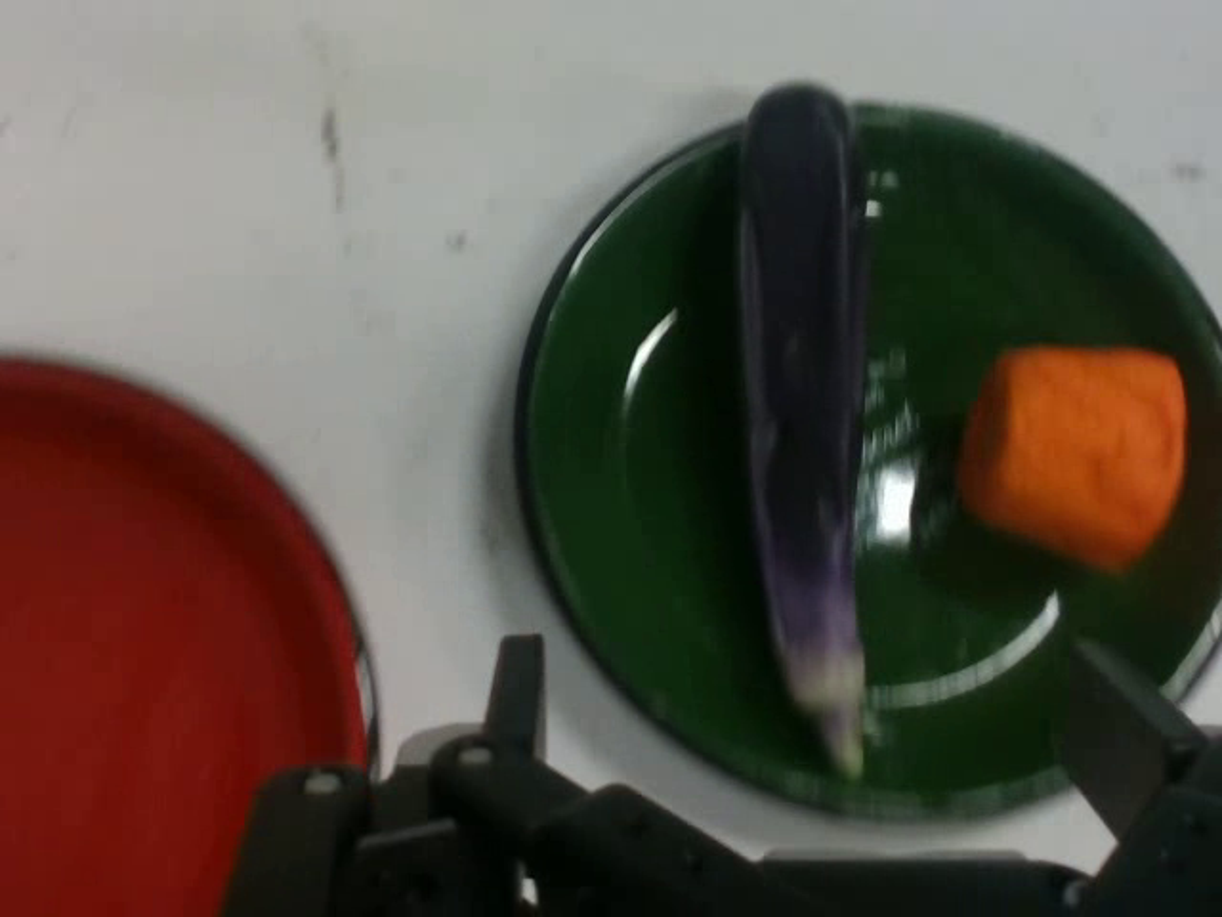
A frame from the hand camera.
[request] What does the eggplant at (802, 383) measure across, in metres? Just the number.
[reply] 0.033
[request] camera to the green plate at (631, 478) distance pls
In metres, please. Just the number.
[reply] 0.367
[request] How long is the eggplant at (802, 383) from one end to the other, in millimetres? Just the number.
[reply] 185
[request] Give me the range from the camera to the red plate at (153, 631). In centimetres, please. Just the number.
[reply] 34.8
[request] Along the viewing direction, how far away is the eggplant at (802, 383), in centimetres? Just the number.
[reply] 33.6
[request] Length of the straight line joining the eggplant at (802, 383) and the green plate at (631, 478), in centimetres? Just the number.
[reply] 6.5
